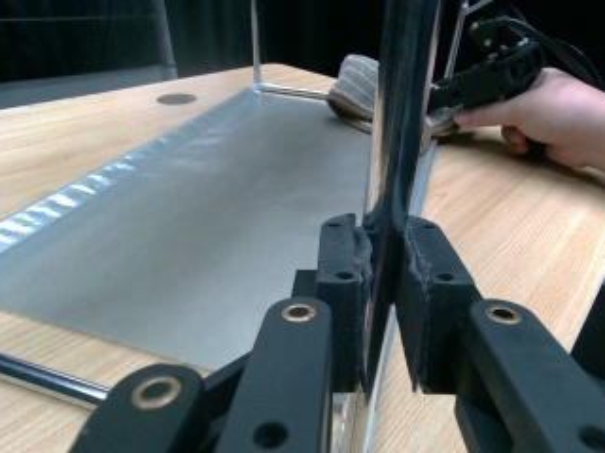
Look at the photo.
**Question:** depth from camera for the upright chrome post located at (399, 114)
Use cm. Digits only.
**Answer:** 8

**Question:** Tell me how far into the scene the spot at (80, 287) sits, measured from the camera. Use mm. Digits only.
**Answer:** 249

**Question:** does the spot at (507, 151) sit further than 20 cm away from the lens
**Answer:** yes

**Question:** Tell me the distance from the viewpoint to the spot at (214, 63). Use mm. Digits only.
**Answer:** 2267

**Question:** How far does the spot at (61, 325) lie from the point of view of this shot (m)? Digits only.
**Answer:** 0.23

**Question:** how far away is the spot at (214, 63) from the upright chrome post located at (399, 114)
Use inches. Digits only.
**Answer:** 95

